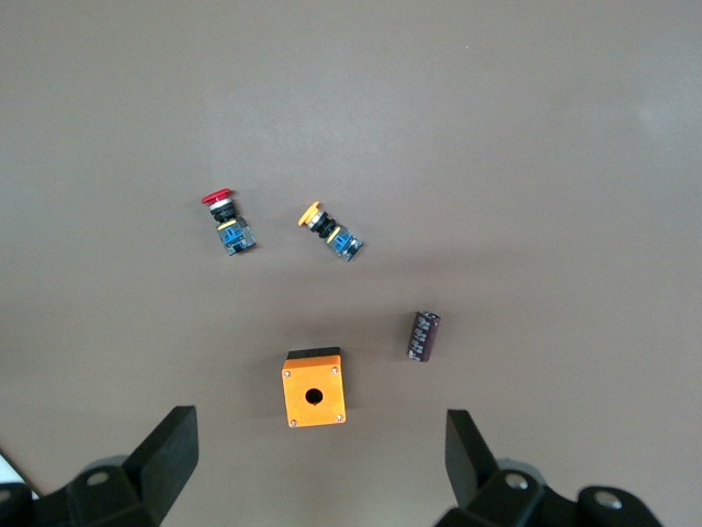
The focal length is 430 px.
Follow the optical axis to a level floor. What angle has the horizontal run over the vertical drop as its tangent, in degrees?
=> 9
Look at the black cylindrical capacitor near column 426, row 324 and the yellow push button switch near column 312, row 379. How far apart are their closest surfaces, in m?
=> 0.090
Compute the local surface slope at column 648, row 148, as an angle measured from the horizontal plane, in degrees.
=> 0
